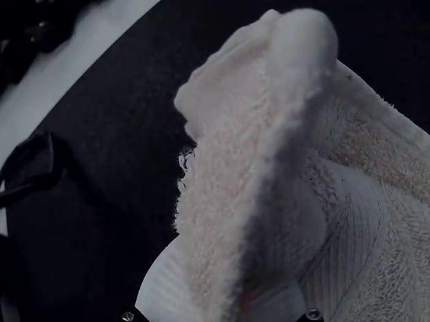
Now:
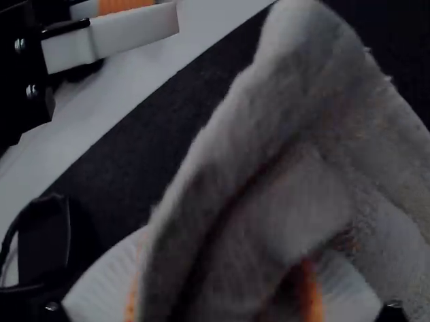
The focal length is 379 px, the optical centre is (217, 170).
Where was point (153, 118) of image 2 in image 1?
[119, 56]
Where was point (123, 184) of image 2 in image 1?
[97, 109]
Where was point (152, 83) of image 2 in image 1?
[117, 37]
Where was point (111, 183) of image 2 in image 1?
[86, 112]
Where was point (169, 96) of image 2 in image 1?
[131, 38]
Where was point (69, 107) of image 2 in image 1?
[44, 73]
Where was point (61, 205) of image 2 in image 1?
[45, 138]
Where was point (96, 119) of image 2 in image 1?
[70, 74]
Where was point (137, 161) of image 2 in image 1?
[108, 89]
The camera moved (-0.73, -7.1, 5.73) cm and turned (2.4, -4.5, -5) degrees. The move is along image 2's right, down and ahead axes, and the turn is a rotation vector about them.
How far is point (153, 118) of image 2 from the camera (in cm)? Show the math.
Same point in image 1: (119, 56)
Lens distortion: too large to triangulate
Depth by eye ≈ 35.4 cm
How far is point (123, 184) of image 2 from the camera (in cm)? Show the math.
Same point in image 1: (97, 109)
Lens distortion: too large to triangulate
Depth by eye ≈ 33.2 cm
